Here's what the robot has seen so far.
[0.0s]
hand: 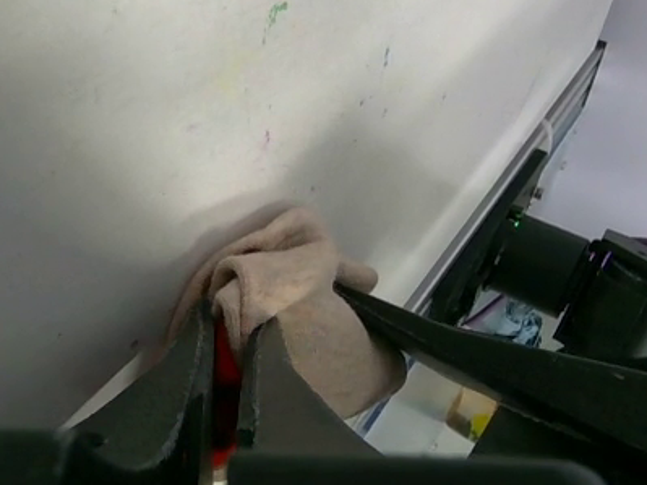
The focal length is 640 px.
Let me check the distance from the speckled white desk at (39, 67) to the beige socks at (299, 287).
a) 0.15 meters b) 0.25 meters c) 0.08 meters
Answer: c) 0.08 meters
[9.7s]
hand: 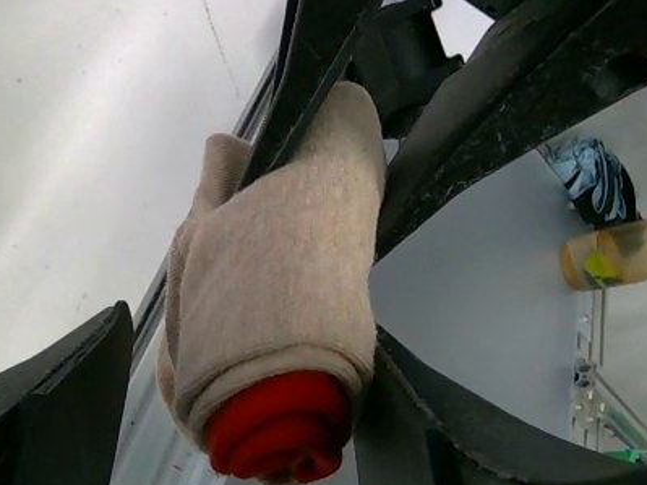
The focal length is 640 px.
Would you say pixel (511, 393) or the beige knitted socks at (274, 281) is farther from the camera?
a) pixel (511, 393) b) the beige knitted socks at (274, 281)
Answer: a) pixel (511, 393)
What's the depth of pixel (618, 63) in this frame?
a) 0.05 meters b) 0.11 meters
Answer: b) 0.11 meters
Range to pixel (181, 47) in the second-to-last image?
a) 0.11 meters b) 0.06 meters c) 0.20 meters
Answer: a) 0.11 meters
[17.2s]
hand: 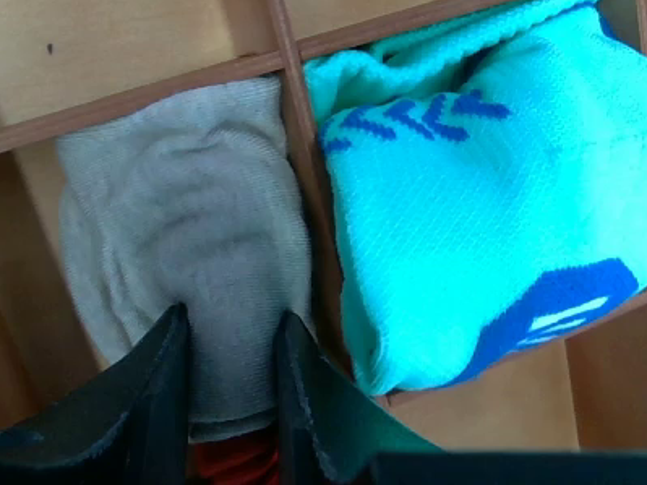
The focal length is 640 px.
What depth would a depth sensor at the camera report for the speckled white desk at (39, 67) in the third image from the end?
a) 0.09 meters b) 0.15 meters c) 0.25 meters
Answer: a) 0.09 meters
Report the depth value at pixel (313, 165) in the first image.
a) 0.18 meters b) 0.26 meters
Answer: a) 0.18 meters
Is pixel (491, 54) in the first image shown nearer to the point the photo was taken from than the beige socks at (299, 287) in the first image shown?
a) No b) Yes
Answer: a) No
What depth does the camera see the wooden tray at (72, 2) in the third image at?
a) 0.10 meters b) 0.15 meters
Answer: b) 0.15 meters
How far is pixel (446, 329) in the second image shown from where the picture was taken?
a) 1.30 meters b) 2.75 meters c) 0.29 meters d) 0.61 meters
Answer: d) 0.61 meters
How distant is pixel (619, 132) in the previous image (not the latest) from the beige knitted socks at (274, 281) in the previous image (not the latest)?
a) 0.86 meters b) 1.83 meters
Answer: a) 0.86 meters
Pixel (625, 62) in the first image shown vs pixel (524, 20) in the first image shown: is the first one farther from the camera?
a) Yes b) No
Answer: a) Yes
